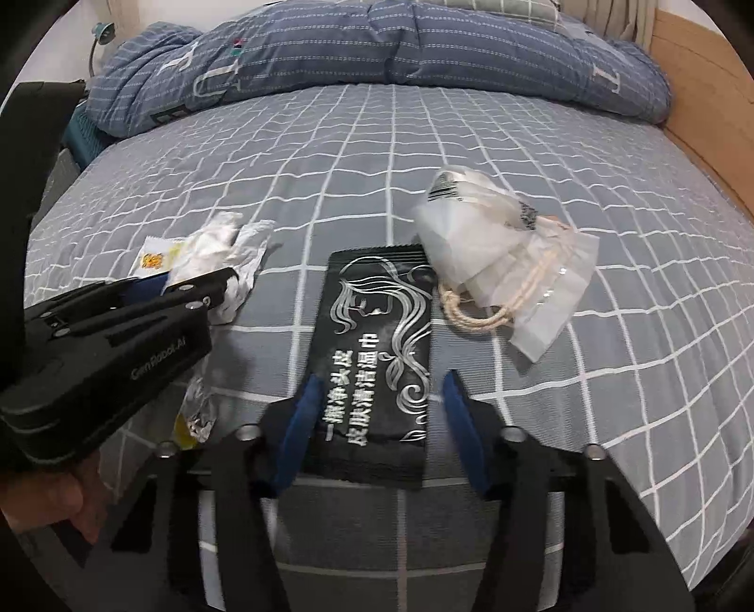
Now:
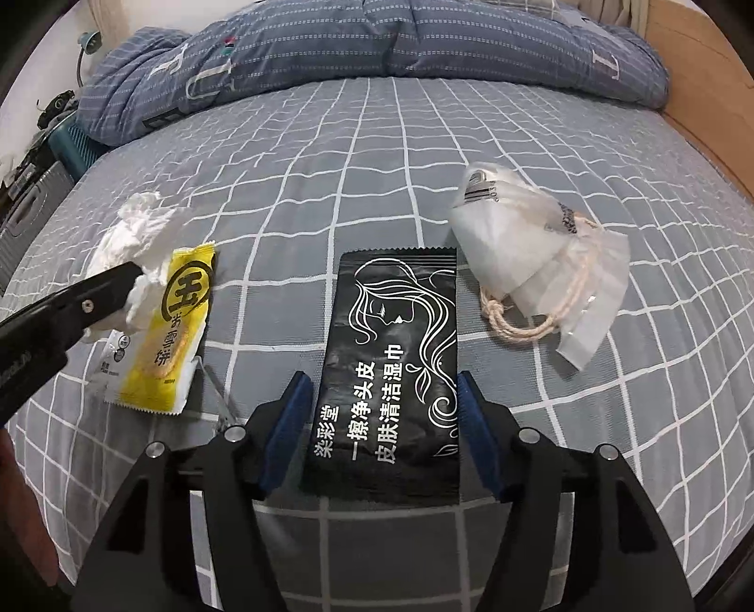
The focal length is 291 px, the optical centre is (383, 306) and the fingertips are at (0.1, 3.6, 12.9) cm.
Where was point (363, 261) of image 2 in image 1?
[349, 259]
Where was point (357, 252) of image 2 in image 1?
[344, 251]
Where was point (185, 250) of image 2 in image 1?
[182, 239]
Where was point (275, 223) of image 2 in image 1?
[262, 218]
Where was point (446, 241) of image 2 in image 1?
[415, 237]
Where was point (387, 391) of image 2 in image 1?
[360, 377]
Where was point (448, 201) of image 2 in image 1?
[422, 202]
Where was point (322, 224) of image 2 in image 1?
[303, 220]
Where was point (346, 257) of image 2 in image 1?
[334, 256]
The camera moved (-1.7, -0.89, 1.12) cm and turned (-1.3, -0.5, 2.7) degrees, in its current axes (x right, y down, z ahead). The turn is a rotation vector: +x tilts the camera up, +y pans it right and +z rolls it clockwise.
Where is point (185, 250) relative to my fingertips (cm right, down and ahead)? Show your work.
Match in image 1: (182, 239)
Lens distortion: too large to triangulate
Estimated depth ≈ 16.0 cm
Right of the camera ≈ -13.3 cm
Down from the camera ≈ -3.8 cm
From the fingertips = (right, down, depth) − fingertips = (-13.3, -3.8, 16.0) − (0.1, 3.6, 12.9) = (-13.4, -7.4, 3.1) cm
Between the fingers? no
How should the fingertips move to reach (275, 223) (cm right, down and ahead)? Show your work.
Match in image 1: (262, 218)
Lens distortion: too large to triangulate
Estimated depth ≈ 17.8 cm
Right of the camera ≈ -7.2 cm
Down from the camera ≈ -5.6 cm
From the fingertips = (right, down, depth) − fingertips = (-7.2, -5.6, 17.8) − (0.1, 3.6, 12.9) = (-7.3, -9.2, 4.9) cm
Between the fingers? no
